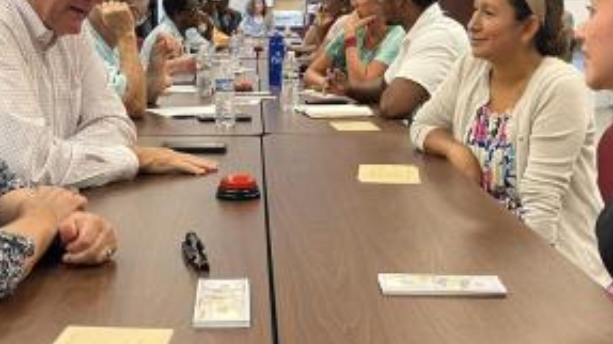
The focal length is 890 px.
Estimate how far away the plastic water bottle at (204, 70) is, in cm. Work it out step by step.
Edge pixels: (204, 45), (204, 101)
True size: about 25.8 cm
Size in the image = 101 - 45 = 56 px
Depth = focal length * true size / size in the image = 890 * 25.8 / 56 = 410.0 cm
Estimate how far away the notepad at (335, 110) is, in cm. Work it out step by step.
Edge pixels: (300, 112), (373, 111)
True size: about 27.6 cm
Size in the image = sqrt((373 - 300)^2 + (112 - 111)^2) = 73 px
Depth = focal length * true size / size in the image = 890 * 27.6 / 73 = 336.5 cm
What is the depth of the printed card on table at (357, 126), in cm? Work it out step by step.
Edge pixels: (331, 126), (378, 126)
True size: about 15.8 cm
Size in the image = 378 - 331 = 47 px
Depth = focal length * true size / size in the image = 890 * 15.8 / 47 = 299.2 cm
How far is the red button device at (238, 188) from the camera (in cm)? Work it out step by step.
Edge pixels: (216, 188), (259, 188)
True size: about 9.0 cm
Size in the image = 259 - 216 = 43 px
Depth = focal length * true size / size in the image = 890 * 9.0 / 43 = 186.3 cm
